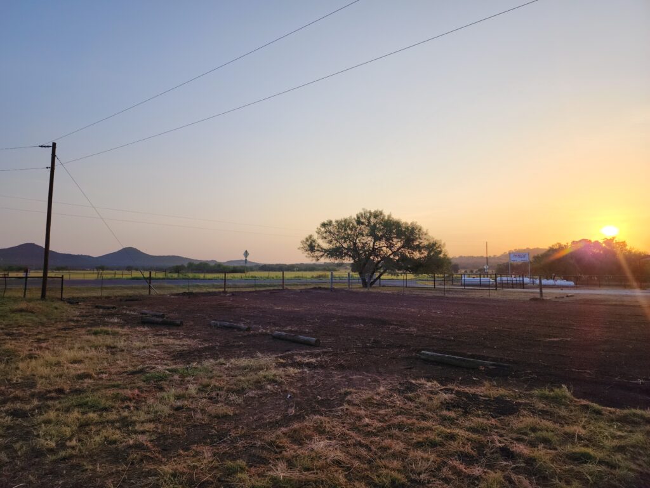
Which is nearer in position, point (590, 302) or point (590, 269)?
point (590, 302)

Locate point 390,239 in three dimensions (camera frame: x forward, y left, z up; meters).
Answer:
(47.00, -8.61, 0.63)

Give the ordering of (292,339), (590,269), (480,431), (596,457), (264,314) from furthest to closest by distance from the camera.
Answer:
1. (590,269)
2. (264,314)
3. (292,339)
4. (480,431)
5. (596,457)

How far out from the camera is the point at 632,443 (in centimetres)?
380

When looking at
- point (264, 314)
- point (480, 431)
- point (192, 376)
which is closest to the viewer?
point (480, 431)

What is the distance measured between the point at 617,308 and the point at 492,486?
21.9m

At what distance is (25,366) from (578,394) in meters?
9.82

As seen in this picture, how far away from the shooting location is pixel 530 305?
21094mm

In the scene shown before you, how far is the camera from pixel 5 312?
14266mm

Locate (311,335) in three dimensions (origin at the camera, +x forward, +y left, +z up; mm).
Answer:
(10859, 417, -2805)

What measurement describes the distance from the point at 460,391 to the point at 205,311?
14192mm

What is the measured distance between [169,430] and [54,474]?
1.18 metres

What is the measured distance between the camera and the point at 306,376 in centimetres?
659

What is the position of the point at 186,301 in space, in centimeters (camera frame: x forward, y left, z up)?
(2275, 889, -368)

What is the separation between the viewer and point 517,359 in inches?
304

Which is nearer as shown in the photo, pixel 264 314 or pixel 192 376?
pixel 192 376

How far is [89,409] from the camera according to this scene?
492 cm

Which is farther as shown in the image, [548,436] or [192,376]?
[192,376]

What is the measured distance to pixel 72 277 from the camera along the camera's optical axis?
57.2 m

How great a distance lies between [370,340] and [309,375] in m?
3.83

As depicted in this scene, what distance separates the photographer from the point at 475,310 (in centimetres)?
1847

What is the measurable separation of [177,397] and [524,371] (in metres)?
6.22

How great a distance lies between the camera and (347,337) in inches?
420
